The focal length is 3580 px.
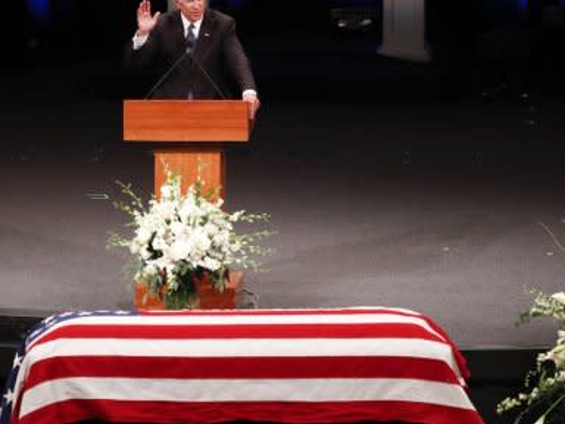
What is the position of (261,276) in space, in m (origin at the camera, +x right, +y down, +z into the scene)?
(-0.10, 0.31, 17.36)

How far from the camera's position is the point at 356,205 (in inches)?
825

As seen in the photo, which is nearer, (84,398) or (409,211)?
(84,398)

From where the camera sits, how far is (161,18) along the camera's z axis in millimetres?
16855

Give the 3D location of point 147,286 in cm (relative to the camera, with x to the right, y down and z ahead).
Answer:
(-55, 30, 1453)

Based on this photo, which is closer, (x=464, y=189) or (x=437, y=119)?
(x=464, y=189)

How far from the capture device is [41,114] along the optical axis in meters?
29.2

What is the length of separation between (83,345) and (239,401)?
0.57m

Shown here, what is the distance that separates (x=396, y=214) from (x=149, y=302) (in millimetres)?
5555

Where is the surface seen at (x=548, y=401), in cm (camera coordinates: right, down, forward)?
(104, 74, 1405)

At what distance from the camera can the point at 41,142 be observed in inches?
1030

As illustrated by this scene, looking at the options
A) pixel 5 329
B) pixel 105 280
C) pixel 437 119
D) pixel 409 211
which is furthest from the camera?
pixel 437 119

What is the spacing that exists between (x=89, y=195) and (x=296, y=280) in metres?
4.64

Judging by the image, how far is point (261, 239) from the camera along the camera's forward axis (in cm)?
1895

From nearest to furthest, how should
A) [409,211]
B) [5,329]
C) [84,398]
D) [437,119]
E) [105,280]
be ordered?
[84,398] < [5,329] < [105,280] < [409,211] < [437,119]

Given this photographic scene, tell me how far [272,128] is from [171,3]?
4894mm

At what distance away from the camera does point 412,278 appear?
17.1 metres

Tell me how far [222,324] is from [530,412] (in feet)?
7.38

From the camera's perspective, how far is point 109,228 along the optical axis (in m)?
19.6

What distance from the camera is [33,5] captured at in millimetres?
40188

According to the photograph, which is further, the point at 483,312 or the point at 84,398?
the point at 483,312

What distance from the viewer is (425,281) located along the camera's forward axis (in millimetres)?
17027

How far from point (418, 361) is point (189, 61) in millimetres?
4836
